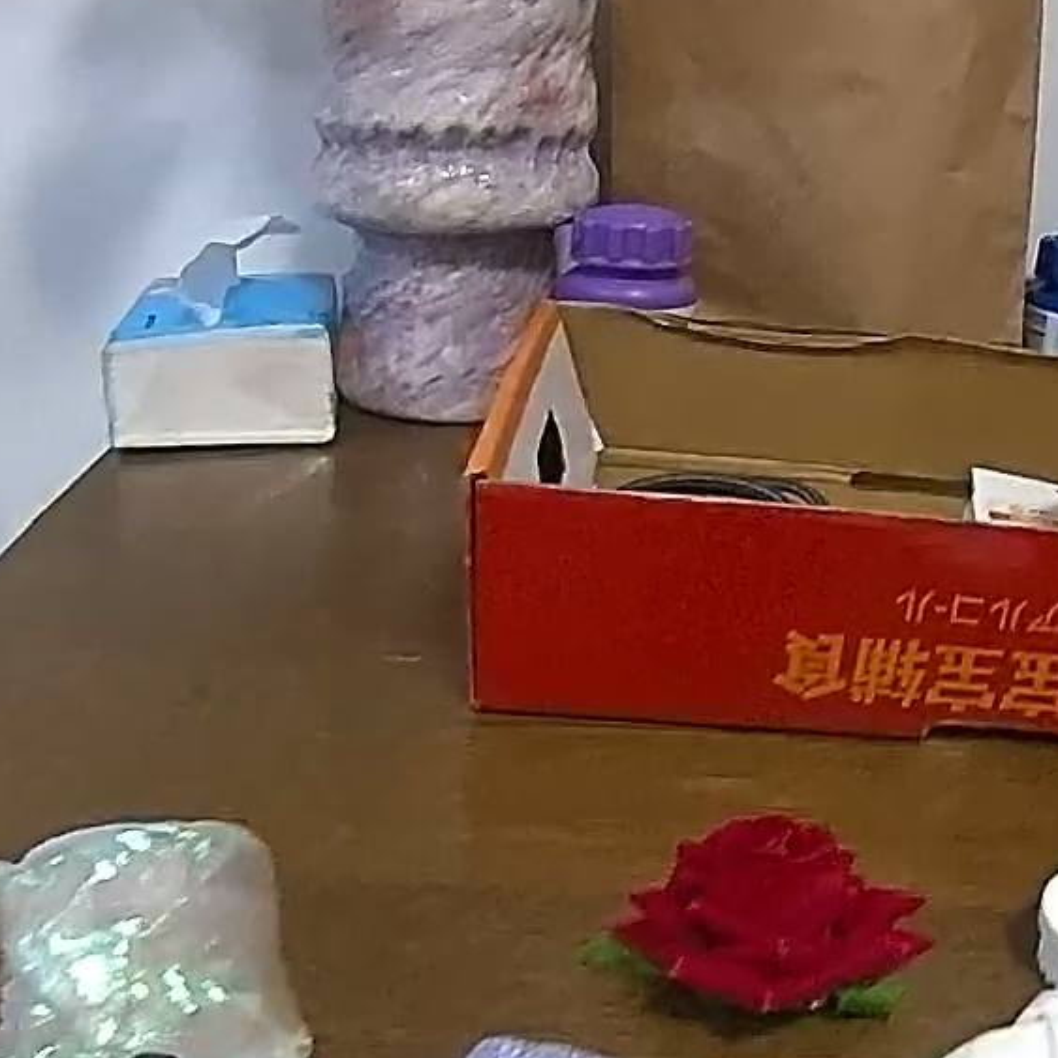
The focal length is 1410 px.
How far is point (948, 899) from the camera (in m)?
0.34
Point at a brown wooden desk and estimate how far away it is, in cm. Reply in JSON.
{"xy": [288, 671], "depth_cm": 42.0}
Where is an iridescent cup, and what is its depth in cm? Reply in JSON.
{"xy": [147, 953], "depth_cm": 22.6}
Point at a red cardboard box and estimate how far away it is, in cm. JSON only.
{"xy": [964, 653], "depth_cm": 38.4}
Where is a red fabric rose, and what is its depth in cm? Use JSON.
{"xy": [771, 916], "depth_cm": 27.8}
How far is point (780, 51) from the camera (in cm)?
59.3
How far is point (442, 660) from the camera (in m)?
0.43
